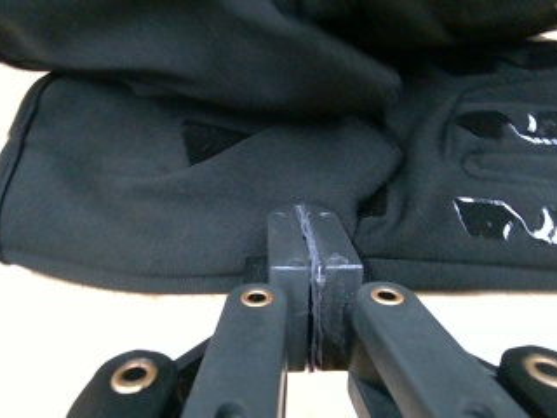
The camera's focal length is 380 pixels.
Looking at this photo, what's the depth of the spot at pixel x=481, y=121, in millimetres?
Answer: about 152 mm
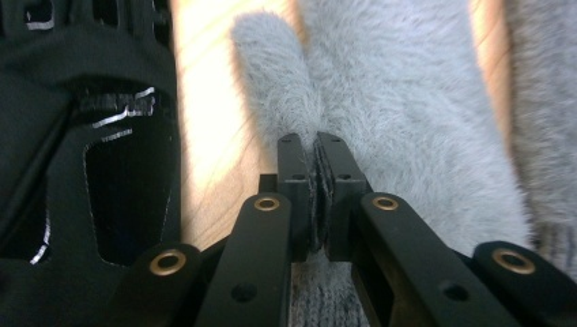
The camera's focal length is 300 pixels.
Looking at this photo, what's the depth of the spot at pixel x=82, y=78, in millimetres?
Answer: about 113 mm
